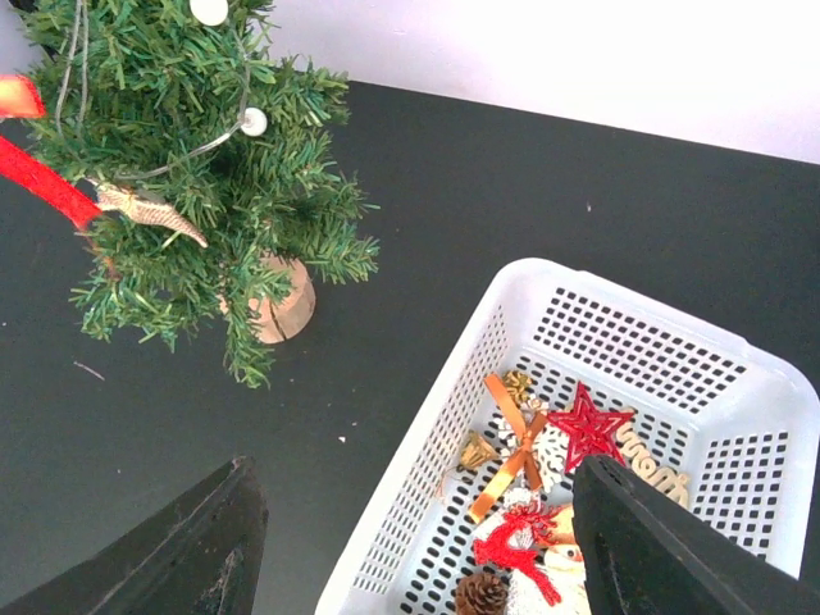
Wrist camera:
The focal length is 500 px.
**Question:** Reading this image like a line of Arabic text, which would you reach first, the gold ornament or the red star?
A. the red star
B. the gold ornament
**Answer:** A. the red star

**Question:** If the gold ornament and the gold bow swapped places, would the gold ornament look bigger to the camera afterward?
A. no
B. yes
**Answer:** A. no

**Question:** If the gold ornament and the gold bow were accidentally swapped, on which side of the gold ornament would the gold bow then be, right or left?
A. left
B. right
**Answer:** A. left

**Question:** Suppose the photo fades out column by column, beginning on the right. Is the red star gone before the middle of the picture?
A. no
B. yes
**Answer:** B. yes

